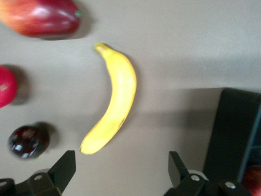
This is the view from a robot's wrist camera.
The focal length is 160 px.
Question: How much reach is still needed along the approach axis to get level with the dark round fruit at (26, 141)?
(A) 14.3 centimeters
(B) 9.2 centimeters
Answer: (B)

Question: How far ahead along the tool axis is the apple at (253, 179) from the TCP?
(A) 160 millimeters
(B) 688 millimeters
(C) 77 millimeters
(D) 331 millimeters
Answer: (C)

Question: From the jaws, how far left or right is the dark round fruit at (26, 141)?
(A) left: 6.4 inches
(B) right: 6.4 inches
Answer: (A)

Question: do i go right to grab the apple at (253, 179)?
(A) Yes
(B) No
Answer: (A)

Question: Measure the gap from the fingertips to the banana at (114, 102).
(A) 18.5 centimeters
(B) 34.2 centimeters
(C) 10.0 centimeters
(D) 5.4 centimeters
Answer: (C)

